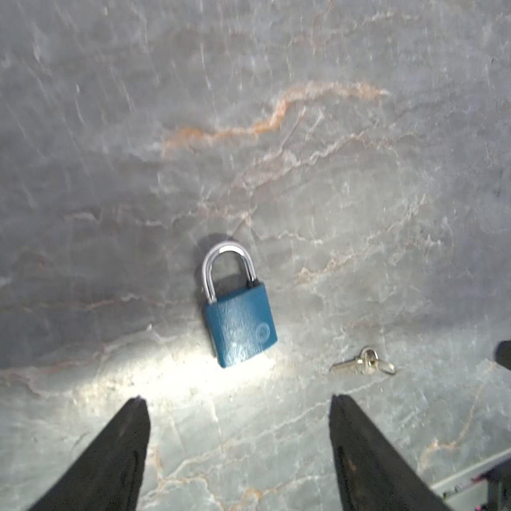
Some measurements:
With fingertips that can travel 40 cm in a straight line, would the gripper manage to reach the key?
yep
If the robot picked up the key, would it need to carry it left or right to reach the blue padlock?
left
